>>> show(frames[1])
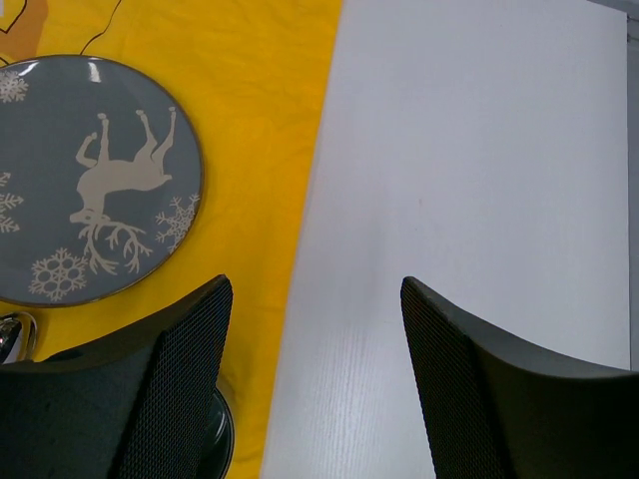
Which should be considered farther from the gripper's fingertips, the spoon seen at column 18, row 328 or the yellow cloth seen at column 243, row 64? The yellow cloth.
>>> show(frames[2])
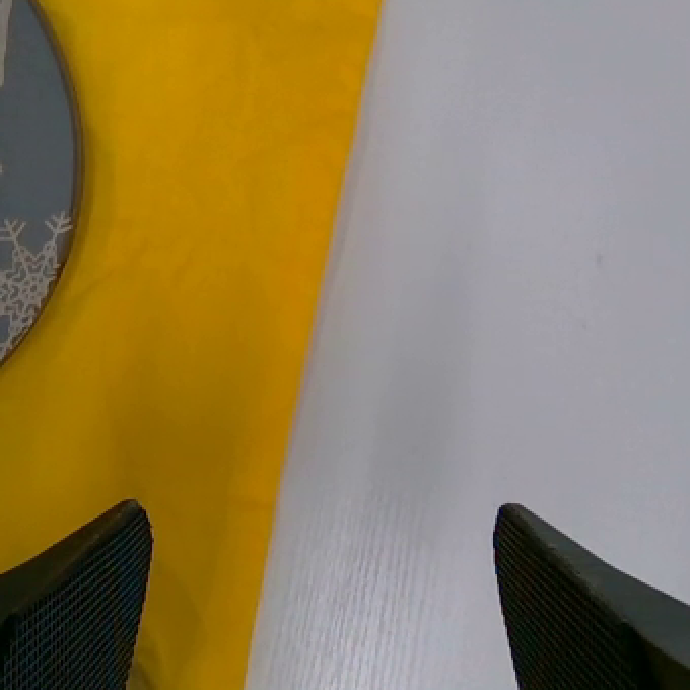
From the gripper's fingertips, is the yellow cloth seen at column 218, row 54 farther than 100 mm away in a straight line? Yep.
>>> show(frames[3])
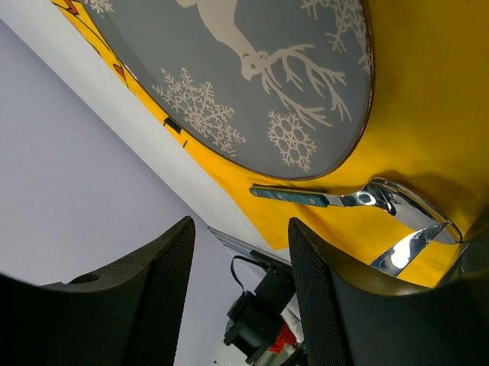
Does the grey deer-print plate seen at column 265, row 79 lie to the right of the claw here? Yep.
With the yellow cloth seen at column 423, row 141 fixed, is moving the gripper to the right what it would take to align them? Yep.
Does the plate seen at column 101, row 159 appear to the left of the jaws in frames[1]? Yep.
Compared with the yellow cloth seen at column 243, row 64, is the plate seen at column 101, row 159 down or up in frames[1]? Down.
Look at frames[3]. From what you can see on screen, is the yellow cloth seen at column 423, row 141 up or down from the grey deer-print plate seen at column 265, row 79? Down.
